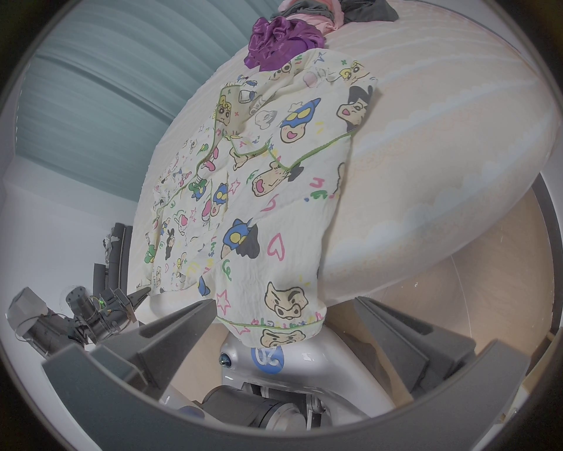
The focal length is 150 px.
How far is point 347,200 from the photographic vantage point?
0.374 feet

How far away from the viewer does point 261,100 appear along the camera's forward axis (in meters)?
0.204

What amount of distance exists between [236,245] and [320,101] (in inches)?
6.73

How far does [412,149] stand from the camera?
0.091 metres

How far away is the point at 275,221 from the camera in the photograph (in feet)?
0.422

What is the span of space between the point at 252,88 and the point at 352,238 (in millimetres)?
272

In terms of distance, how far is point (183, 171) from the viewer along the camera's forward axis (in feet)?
1.085

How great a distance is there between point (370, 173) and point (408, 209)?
41 millimetres

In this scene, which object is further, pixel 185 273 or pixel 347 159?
pixel 185 273

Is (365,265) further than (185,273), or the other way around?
(185,273)

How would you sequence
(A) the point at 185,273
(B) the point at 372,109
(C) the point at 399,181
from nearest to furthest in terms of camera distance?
(C) the point at 399,181, (B) the point at 372,109, (A) the point at 185,273

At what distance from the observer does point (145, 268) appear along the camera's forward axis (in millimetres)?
348

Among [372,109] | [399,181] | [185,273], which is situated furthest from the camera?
[185,273]

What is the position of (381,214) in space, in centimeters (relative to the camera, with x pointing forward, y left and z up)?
(9.9, -7.4, 0.8)

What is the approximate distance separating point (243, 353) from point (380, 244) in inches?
17.36

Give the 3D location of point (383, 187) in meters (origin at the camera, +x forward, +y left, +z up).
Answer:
(0.101, -0.078, 0.029)

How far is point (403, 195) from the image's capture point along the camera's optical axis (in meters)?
0.092

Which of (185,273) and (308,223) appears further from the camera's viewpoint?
(185,273)

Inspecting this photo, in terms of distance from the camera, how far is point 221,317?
0.150m

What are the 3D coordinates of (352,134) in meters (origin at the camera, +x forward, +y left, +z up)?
(0.121, -0.067, 0.086)

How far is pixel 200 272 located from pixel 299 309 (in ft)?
0.462

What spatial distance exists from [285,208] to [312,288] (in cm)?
6.9

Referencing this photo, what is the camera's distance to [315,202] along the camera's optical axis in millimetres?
114
